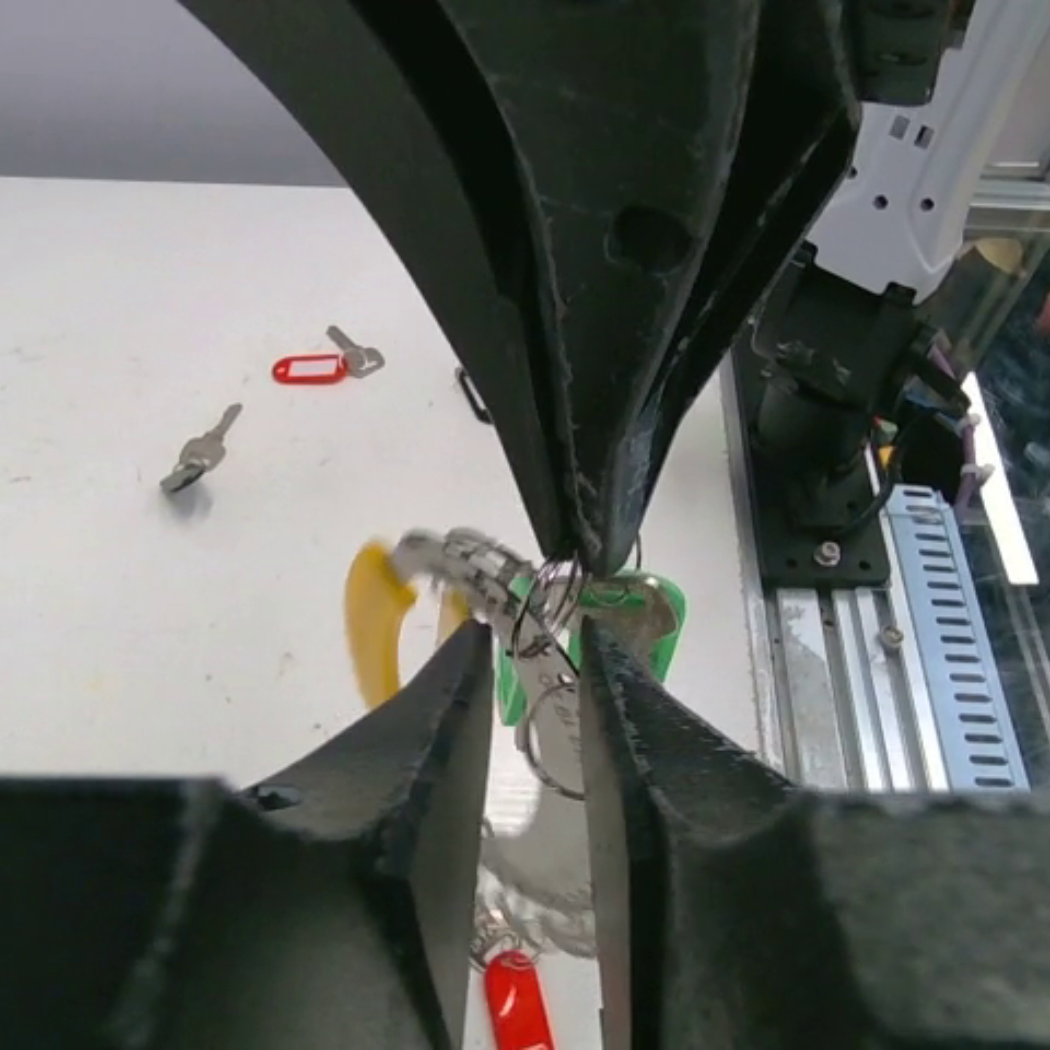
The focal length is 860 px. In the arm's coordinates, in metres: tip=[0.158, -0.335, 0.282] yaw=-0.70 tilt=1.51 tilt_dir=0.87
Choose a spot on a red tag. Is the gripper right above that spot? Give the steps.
Red tag: pixel (510, 974)
Going straight down, the gripper lands at: (539, 637)
Offset right in the image ≈ -0.012 m
Offset up in the image ≈ -0.012 m
Image right, in the arm's axes = (cos(yaw), sin(yaw)) = (cos(-0.70), sin(-0.70)) = (0.765, -0.644)
Image up, in the arm's axes = (-sin(yaw), cos(yaw)) = (0.644, 0.765)
Move = offset right × image right + offset up × image up = -0.012 × (0.765, -0.644) + (-0.012) × (0.644, 0.765) = (-0.017, -0.001) m
New position = tip + move = (0.158, -0.335) + (-0.017, -0.001) = (0.141, -0.336) m
Length of the move = √((-0.017)² + (-0.001)²) = 0.017 m
Lined up (within 0.02 m)? 0.017 < 0.02, so yes
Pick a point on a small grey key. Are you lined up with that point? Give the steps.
Small grey key: pixel (359, 359)
Going straight down, the gripper lands at: (539, 637)
Offset right in the image ≈ -0.119 m
Offset up in the image ≈ 0.342 m
Image right, in the arm's axes = (cos(yaw), sin(yaw)) = (cos(-0.70), sin(-0.70)) = (0.765, -0.644)
Image up, in the arm's axes = (-sin(yaw), cos(yaw)) = (0.644, 0.765)
Move = offset right × image right + offset up × image up = -0.119 × (0.765, -0.644) + 0.342 × (0.644, 0.765) = (0.129, 0.338) m
New position = tip + move = (0.158, -0.335) + (0.129, 0.338) = (0.287, 0.003) m
Length of the move = √(0.129² + 0.338²) = 0.362 m
Lined up (within 0.02 m)? 0.362 ≥ 0.02, so no
